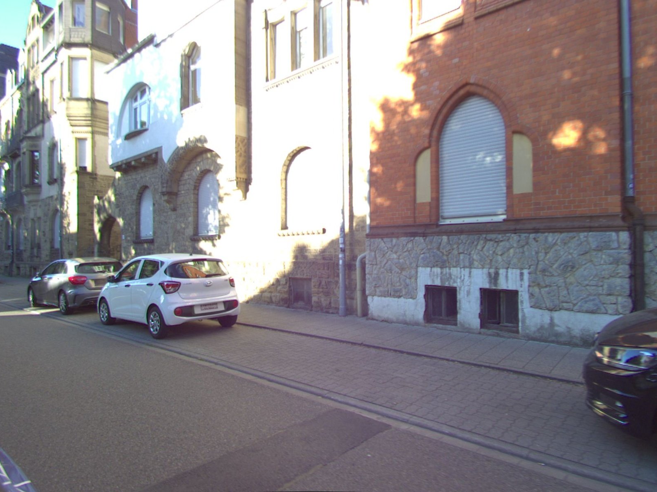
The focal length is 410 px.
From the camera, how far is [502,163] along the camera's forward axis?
703cm

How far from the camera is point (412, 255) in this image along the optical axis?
306 inches

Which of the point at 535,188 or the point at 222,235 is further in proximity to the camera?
the point at 222,235

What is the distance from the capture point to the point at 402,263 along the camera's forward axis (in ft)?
25.9

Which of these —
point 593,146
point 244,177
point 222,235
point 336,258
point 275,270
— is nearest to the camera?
point 593,146

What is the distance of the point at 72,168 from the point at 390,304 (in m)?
19.5

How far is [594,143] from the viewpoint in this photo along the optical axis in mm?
6018

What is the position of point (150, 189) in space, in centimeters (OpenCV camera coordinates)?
(-665, -206, 1504)

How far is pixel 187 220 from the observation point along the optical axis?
1343 cm

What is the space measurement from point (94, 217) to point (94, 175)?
3365mm

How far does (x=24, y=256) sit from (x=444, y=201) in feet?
93.5

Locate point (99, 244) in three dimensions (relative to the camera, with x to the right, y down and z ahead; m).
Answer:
(-10.36, -0.06, 18.19)

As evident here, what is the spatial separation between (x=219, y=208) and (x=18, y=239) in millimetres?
23797

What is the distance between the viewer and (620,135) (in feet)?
19.0

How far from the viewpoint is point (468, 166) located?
7394mm

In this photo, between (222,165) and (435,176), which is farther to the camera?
(222,165)

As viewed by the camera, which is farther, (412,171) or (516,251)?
(412,171)

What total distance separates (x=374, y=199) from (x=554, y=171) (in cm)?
324

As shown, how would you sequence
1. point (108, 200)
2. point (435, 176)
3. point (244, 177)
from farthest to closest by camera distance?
point (108, 200) → point (244, 177) → point (435, 176)

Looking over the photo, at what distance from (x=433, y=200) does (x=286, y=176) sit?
4.43 metres

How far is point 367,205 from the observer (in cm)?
885

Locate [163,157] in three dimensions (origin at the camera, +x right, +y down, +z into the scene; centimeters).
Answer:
(-551, -288, 1349)

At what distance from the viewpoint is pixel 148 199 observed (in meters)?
15.6
